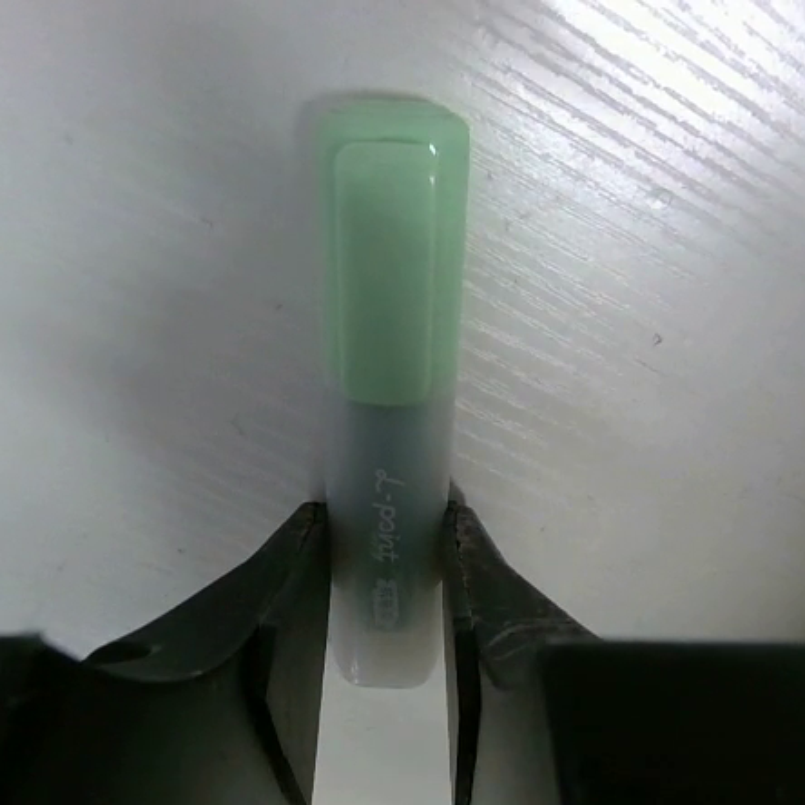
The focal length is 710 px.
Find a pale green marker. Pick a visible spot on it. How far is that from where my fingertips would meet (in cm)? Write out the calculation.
Where the fingertips would meet: at (388, 522), depth ≈ 14.9 cm
Pale green marker: at (394, 155), depth ≈ 10.3 cm
Ahead = object depth - fingertip depth = 10.3 - 14.9 = -4.6 cm
Right of the fingertips ≈ 0.2 cm
Down from the fingertips ≈ -5.9 cm
Straight-line distance = sqrt(ahead^2 + right^2 + down^2) = sqrt((-4.6)^2 + 0.2^2 + (-5.9)^2) = 7.5 cm
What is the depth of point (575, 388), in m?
0.14
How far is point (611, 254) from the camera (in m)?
0.12
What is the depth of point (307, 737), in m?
0.11
